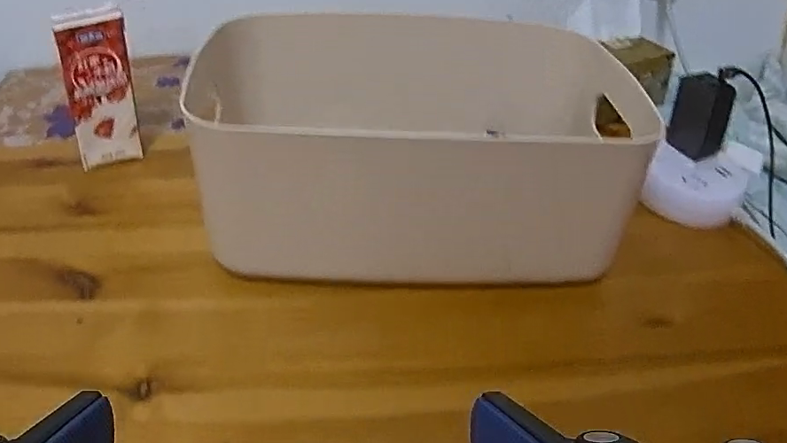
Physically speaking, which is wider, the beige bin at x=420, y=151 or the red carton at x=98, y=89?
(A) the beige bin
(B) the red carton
A
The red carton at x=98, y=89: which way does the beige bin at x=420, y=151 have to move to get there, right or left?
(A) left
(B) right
A
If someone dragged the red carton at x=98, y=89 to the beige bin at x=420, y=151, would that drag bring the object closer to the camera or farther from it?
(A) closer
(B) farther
A
